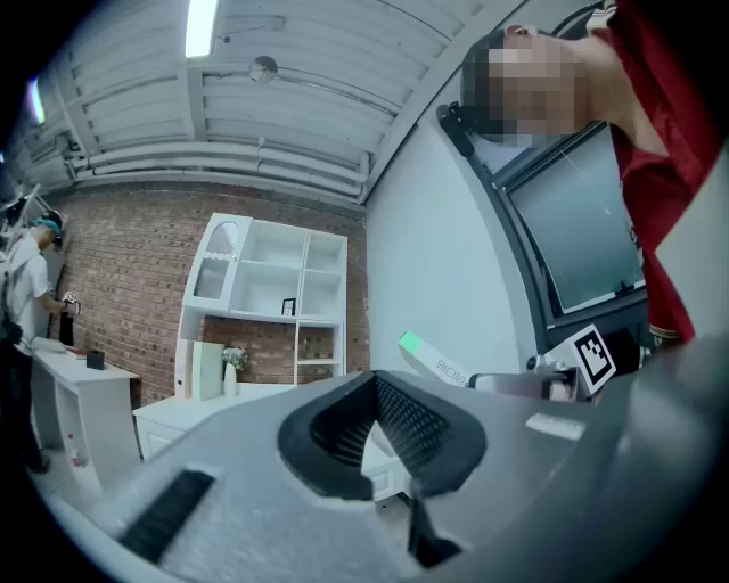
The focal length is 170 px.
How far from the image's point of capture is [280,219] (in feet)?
4.753

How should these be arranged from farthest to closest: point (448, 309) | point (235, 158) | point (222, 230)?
point (235, 158), point (222, 230), point (448, 309)

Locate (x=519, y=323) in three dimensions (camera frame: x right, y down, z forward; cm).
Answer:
(54.9, 12.5, 50.1)

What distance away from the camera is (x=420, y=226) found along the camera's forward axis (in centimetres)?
106.9

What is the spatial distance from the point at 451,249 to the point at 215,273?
53.07 inches

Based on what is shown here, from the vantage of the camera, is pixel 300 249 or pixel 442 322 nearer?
pixel 442 322

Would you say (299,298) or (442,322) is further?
(299,298)

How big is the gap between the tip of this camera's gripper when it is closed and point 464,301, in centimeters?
77.0

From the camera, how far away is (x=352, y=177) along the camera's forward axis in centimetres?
139.6

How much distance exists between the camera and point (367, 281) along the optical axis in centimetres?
164.2

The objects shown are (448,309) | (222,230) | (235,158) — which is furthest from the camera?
(235,158)

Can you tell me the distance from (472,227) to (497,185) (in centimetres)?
23.7

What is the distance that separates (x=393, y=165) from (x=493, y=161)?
1.082 meters

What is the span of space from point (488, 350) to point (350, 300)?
3.690 ft

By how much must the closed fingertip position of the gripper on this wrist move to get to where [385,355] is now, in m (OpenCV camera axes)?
(0.118, 0.443, 1.126)

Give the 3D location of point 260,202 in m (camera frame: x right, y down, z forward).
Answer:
(-1.056, -0.855, 1.408)

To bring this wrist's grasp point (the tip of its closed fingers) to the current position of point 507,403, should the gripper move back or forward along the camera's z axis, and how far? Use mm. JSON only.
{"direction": "back", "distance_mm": 56}

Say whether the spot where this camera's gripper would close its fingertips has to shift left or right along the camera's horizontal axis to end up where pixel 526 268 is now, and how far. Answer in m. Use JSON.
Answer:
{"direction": "right", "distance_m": 0.517}

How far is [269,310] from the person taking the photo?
1132 millimetres

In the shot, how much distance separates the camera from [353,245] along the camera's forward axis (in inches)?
67.20

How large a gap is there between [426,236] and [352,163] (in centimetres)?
133.2

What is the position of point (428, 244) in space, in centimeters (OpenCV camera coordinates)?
(36.3, -27.5, 98.9)

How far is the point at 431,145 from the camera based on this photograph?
3.336 feet

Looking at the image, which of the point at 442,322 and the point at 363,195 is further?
the point at 363,195

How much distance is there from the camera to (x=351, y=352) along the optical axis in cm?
136.0

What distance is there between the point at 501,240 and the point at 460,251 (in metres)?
0.212

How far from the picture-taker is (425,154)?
3.510 feet
